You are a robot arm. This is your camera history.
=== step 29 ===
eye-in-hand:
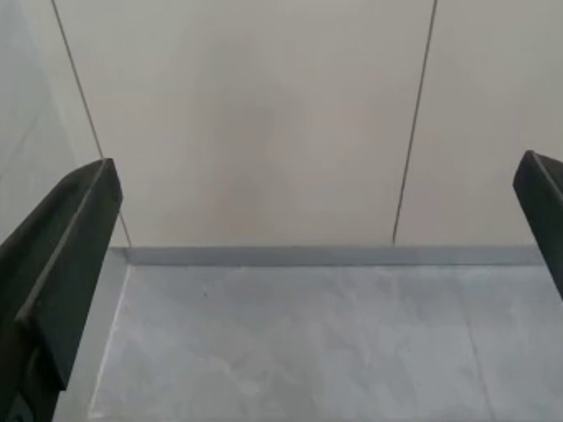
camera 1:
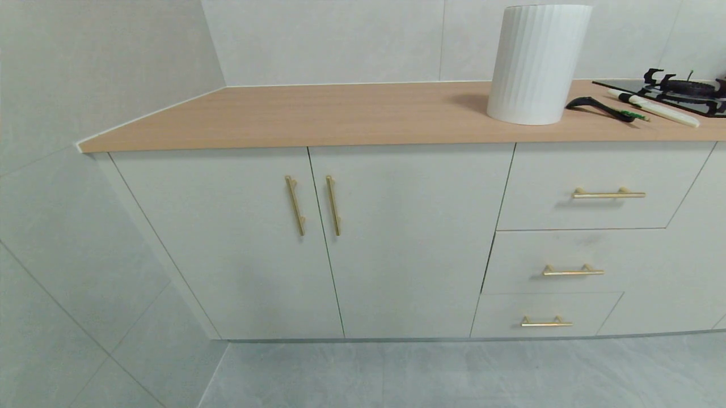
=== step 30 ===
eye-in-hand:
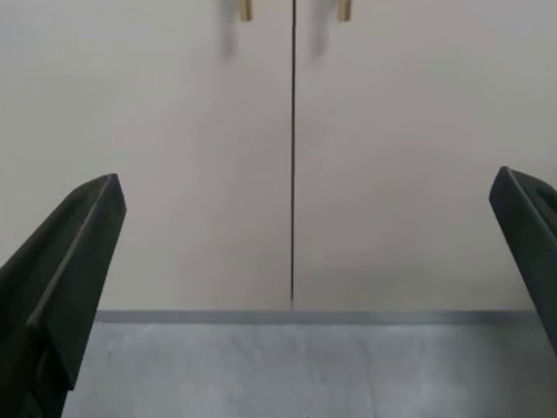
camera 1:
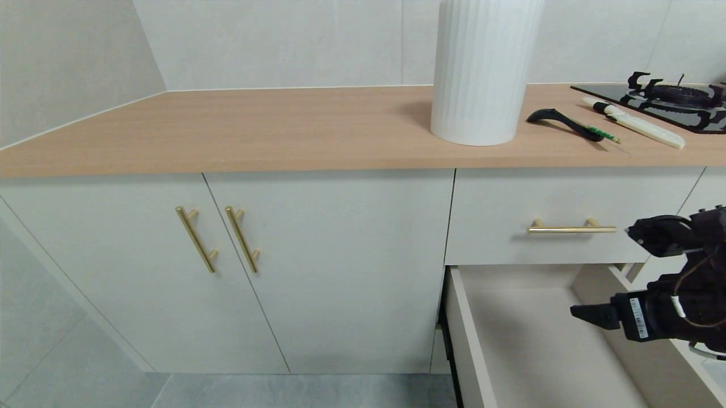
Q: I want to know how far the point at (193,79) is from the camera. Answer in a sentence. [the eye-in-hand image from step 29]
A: It's about 585 millimetres away.
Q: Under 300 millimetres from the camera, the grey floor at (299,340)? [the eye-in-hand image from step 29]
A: no
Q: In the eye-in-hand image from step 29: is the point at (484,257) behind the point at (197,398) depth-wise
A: yes
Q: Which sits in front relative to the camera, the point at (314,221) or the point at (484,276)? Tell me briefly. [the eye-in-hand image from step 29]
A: Looks like the point at (314,221).
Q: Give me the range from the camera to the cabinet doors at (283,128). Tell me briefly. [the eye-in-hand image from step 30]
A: 485 millimetres, roughly.
